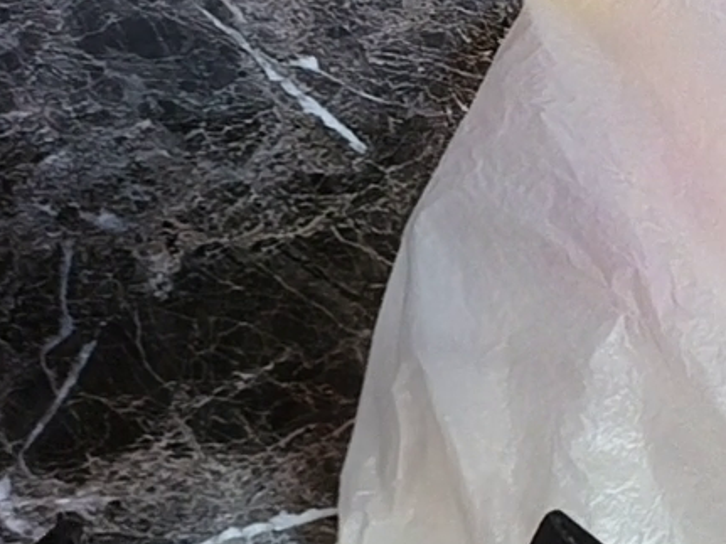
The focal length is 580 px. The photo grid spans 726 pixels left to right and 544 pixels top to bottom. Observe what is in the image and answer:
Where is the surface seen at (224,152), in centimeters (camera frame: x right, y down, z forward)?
(-4.9, -4.2, 19.8)

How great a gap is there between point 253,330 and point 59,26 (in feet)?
0.439

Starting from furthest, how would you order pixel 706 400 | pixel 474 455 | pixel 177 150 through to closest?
1. pixel 177 150
2. pixel 474 455
3. pixel 706 400

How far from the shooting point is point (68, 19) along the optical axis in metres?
0.181

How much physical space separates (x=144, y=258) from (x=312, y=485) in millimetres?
97

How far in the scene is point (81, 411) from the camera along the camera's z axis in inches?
6.52

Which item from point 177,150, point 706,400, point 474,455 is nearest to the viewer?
point 706,400

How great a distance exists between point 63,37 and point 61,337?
0.109 metres

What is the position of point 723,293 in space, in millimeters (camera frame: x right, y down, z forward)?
(92, 6, 128)

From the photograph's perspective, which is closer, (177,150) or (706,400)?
(706,400)

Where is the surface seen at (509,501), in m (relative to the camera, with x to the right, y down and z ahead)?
(0.039, 0.059, 0.139)

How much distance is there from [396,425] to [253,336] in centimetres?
6.1

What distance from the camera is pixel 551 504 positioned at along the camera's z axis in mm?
134

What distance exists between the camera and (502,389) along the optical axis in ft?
0.486

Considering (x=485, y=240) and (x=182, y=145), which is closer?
(x=485, y=240)

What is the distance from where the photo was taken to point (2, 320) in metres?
0.159

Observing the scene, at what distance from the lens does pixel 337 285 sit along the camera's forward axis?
207mm

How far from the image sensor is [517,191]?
6.53 inches

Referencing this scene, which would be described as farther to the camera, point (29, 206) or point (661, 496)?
point (29, 206)

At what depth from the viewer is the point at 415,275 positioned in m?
0.172

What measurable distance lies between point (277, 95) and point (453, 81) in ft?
0.269

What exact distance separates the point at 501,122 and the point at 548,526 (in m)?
0.129

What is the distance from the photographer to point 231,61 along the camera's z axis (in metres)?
0.204
